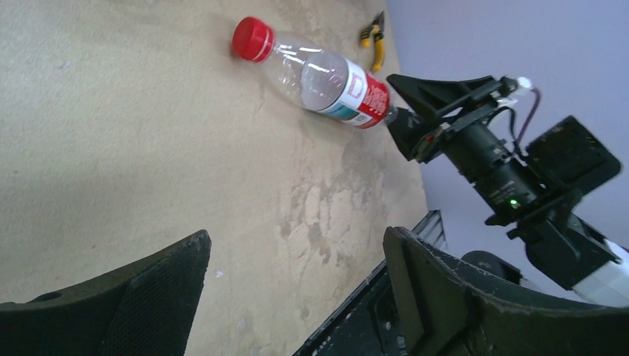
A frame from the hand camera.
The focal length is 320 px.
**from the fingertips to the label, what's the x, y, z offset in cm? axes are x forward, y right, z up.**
(19.7, 5.1, 10.2)

